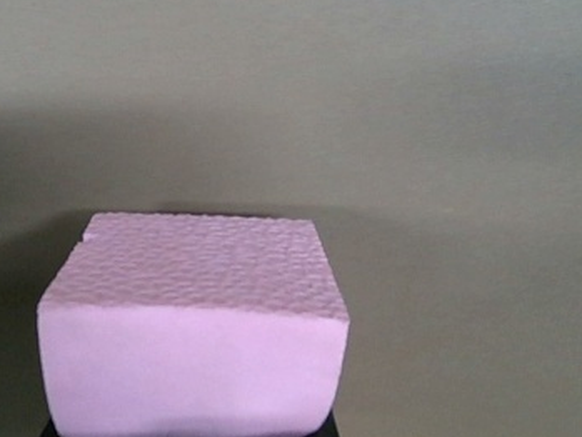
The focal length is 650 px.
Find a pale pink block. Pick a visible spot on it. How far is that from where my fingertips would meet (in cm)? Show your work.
Where the fingertips would meet: pixel (196, 416), depth: about 16.4 cm
Pale pink block: pixel (192, 329), depth: about 11.6 cm
Ahead = object depth - fingertip depth = 11.6 - 16.4 = -4.8 cm
Right of the fingertips: about 0.2 cm
Down from the fingertips: about -3.3 cm
Straight-line distance = sqrt(ahead^2 + right^2 + down^2) = sqrt((-4.8)^2 + 0.2^2 + (-3.3)^2) = 5.8 cm
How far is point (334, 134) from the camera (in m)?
0.19
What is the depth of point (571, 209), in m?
0.20
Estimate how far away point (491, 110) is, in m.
0.19
